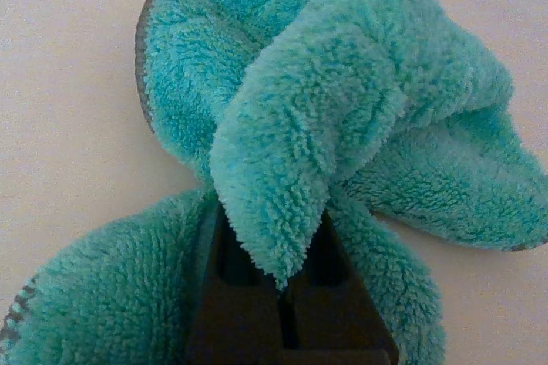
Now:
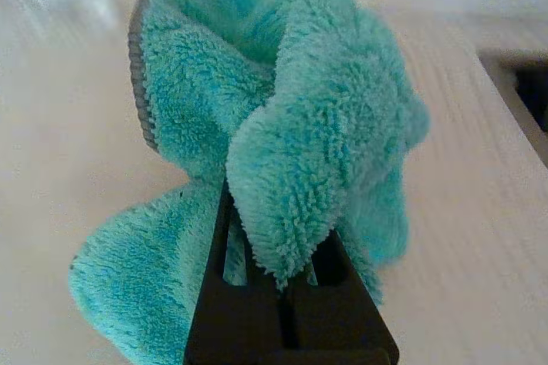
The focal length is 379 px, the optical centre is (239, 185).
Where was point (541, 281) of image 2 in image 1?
out of view
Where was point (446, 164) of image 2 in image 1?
out of view
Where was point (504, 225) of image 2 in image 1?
out of view
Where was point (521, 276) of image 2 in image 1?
out of view
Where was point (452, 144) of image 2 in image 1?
out of view
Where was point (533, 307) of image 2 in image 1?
out of view
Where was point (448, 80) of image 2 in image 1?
out of view
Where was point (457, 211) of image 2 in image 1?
out of view
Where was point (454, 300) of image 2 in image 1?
out of view
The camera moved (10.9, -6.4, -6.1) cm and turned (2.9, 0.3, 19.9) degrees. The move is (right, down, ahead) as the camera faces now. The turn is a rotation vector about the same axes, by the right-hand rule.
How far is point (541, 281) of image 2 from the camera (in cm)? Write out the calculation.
Same point in image 1: out of view, so can't triangulate
Depth by eye ≈ 22.1 cm
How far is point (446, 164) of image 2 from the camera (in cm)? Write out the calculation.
Same point in image 1: out of view, so can't triangulate
Depth by eye ≈ 26.4 cm
